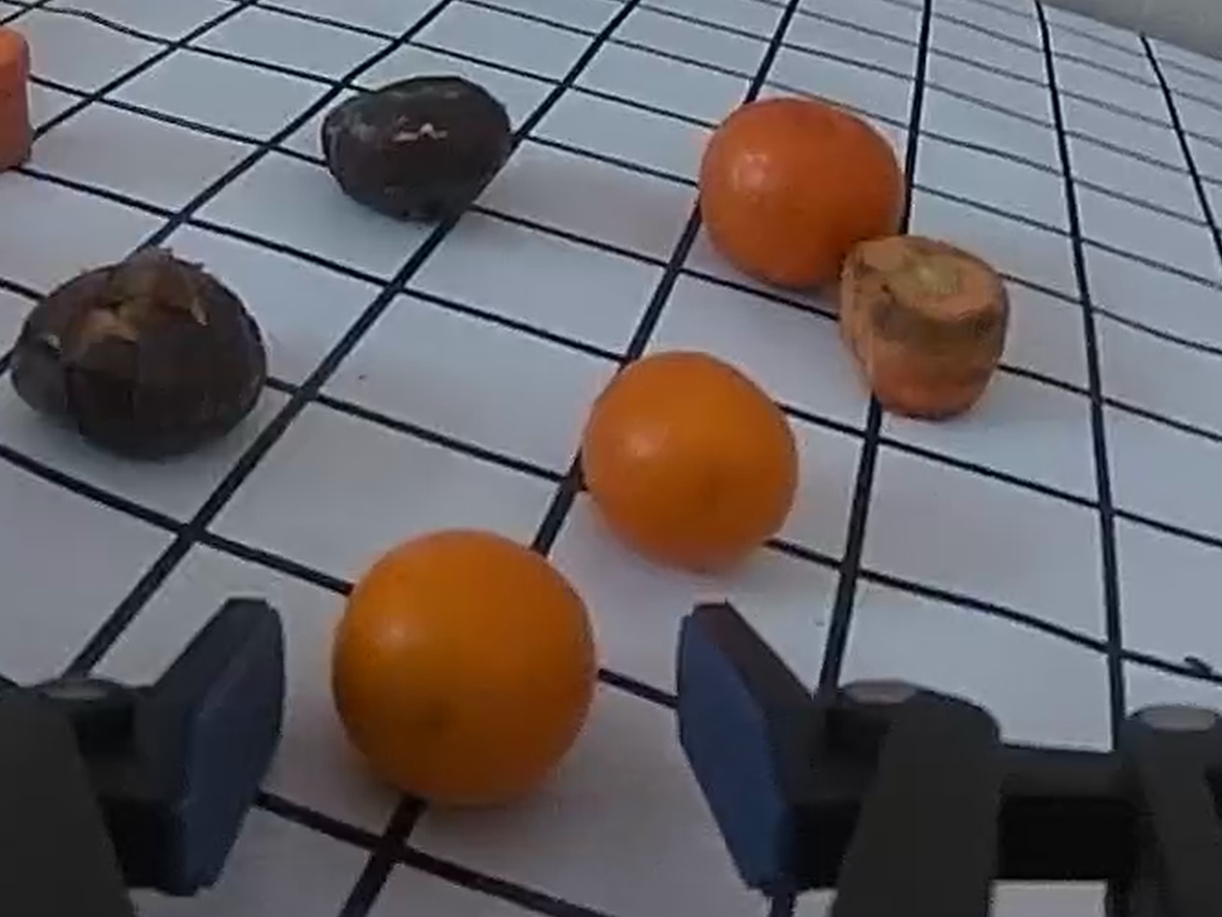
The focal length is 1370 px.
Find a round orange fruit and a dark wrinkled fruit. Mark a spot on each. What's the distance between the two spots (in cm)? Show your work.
Round orange fruit: pixel (462, 647), depth ~ 14.7 cm
Dark wrinkled fruit: pixel (146, 356), depth ~ 19.8 cm
Gap across the image ~ 5.6 cm
Depth gap = 19.8 - 14.7 = 5.1 cm
Distance = sqrt(gap across the image**2 + depth gap**2) = sqrt(5.6**2 + 5.1**2) = 7.6 cm
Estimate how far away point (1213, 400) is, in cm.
27.4
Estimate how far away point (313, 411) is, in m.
0.224
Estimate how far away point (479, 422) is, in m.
0.229
